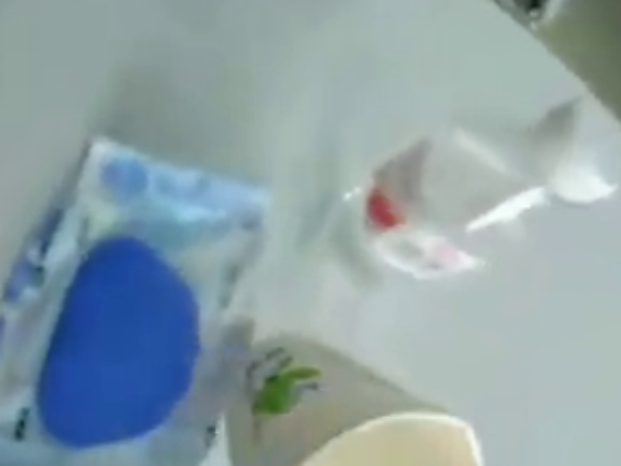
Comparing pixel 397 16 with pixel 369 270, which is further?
pixel 397 16

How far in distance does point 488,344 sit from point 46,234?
298 millimetres

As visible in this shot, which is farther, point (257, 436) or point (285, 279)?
point (285, 279)

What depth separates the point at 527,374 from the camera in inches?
12.77

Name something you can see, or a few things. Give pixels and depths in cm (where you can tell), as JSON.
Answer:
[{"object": "paper cup", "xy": [348, 449]}, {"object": "bottle", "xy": [466, 190], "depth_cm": 16.4}, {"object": "desk", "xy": [164, 72], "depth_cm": 26.4}]

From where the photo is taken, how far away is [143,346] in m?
0.209

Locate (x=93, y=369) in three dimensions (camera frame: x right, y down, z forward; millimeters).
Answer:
(-105, 65, 198)

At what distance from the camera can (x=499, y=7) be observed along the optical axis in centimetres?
43.2

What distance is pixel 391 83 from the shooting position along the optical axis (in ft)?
1.084

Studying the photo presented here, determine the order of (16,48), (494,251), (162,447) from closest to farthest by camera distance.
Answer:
(162,447), (16,48), (494,251)

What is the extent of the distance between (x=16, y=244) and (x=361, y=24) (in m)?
0.290

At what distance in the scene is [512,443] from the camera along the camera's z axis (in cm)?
30.6

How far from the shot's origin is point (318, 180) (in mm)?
285

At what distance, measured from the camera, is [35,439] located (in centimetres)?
18.0

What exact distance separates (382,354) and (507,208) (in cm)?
14.9

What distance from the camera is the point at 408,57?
1.137ft

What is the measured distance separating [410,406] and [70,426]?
17.3 cm

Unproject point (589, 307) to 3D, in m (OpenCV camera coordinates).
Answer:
(0.271, 0.056, 0.377)
